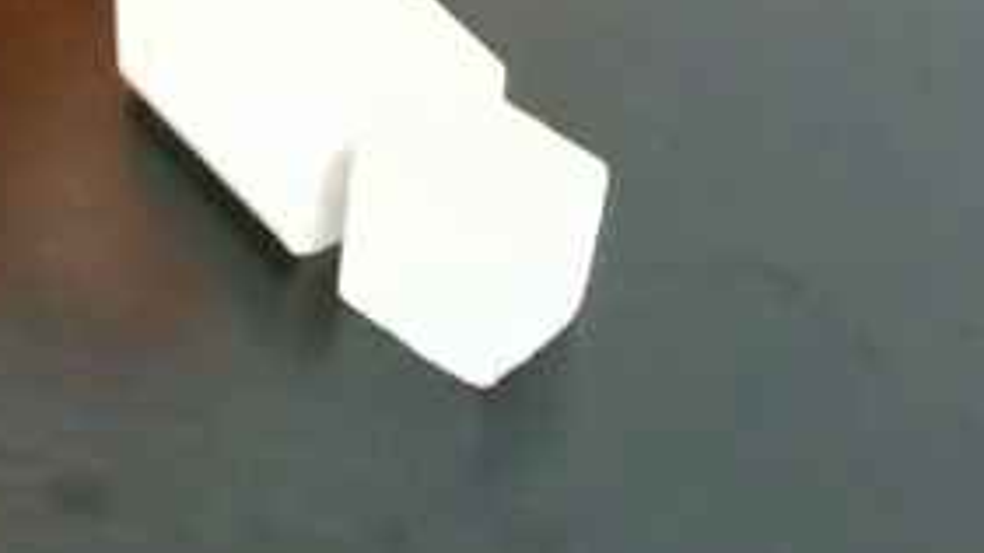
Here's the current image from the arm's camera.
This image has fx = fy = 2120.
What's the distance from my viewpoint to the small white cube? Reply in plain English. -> 33 cm or so.
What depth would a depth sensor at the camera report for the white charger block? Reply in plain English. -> The depth is 35 cm.
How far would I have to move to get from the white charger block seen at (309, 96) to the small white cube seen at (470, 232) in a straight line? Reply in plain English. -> approx 4 cm
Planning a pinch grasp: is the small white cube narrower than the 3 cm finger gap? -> no
